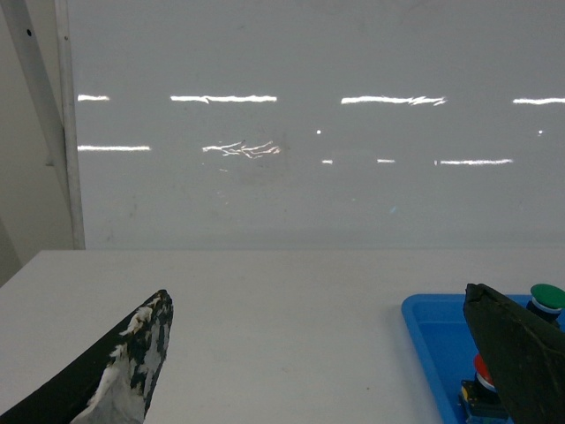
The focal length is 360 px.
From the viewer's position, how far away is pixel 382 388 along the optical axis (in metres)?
0.386

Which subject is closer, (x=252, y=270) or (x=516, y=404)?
(x=516, y=404)

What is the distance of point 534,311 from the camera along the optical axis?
404 mm

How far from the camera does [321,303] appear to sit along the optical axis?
50.2cm

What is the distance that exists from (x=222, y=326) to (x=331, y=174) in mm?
310

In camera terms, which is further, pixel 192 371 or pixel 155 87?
pixel 155 87

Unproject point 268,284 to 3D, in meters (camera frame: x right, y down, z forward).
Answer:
(-0.036, 0.098, 0.537)

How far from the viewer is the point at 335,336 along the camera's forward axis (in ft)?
1.472

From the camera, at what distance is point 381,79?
0.583 m

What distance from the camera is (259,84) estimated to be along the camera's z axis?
1.900ft

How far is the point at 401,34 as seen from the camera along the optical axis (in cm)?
57.0

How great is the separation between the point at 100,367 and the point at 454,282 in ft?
1.819

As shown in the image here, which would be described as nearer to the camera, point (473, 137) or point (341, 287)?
point (341, 287)

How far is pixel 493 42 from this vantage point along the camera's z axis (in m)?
0.579

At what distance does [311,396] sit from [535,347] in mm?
346

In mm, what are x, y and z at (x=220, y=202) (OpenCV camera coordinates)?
(-127, -31, 622)

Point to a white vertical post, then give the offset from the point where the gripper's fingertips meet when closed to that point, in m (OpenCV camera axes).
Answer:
[53,124], offset (-0.399, -0.180, 0.471)

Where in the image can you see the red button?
(480,381)

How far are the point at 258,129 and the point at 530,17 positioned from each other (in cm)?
47.8
